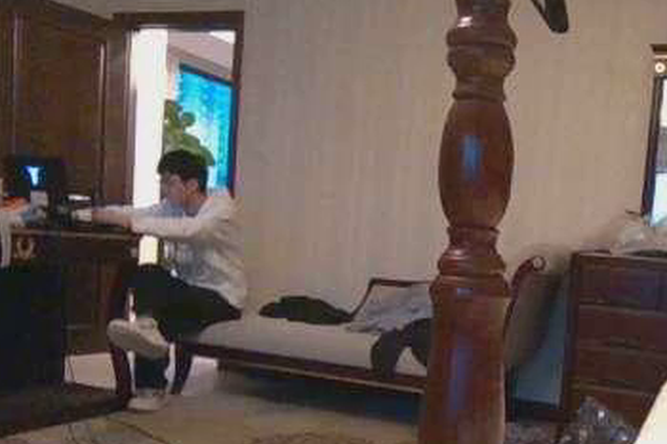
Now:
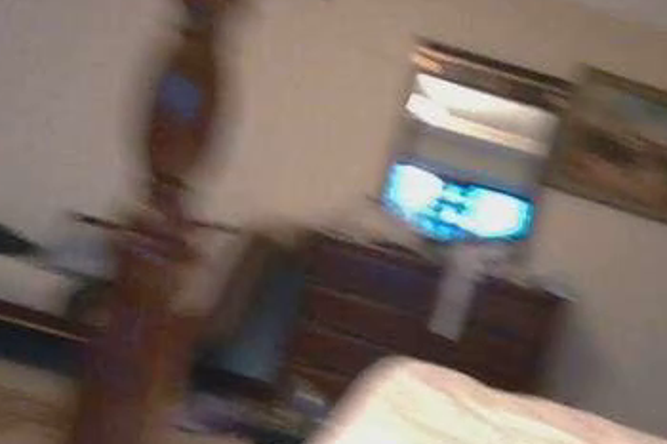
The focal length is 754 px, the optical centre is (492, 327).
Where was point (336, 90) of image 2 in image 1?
[575, 116]
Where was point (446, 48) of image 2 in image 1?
out of view
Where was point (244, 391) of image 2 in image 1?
[536, 416]
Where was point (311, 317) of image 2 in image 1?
[588, 336]
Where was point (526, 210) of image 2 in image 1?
out of view
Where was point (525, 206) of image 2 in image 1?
out of view
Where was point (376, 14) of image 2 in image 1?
[601, 33]
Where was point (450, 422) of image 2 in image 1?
out of view
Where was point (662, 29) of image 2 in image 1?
out of view
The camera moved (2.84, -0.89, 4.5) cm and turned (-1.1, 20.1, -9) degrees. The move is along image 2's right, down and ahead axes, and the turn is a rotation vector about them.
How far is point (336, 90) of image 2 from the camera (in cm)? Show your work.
Match in image 1: (575, 116)
Lens distortion: small
Corrected for the turn = (575, 116) rotated by (1.1, -20.1, 9) degrees = (342, 92)
Disparity in x = 342 − 336 = 6 px, too small to triangulate
Depth ≈ 368.9 cm
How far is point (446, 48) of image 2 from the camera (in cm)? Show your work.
Match in image 1: out of view, so can't triangulate
Depth ≈ 365.3 cm
